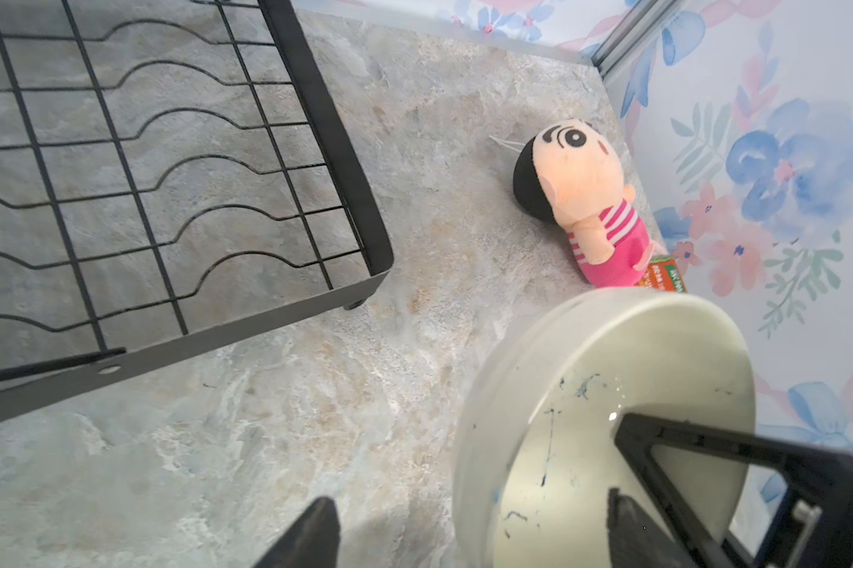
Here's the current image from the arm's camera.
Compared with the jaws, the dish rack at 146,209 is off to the left.
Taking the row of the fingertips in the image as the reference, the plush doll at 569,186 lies above it.
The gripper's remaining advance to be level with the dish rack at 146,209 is 19.5 centimeters.
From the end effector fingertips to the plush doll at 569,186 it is 31.9 centimeters.
